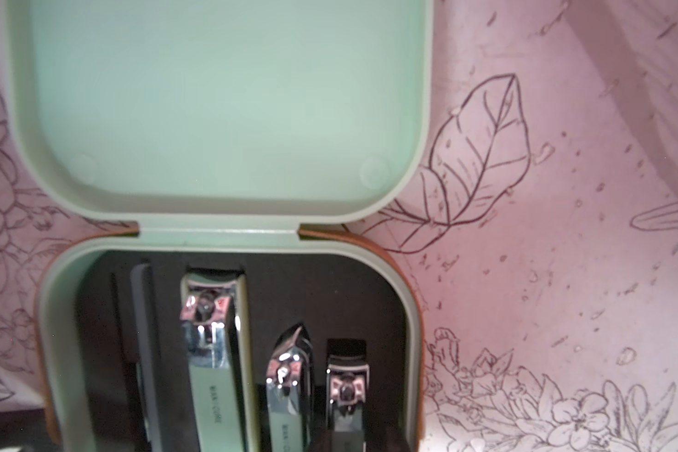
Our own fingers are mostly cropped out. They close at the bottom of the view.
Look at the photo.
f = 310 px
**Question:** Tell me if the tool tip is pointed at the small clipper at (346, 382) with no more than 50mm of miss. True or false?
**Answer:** true

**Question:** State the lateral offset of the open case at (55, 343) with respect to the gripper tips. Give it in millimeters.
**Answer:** 87mm left

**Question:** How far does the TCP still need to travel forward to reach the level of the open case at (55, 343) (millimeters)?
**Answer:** ~7mm

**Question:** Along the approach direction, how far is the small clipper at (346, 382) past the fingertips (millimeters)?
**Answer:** ~6mm

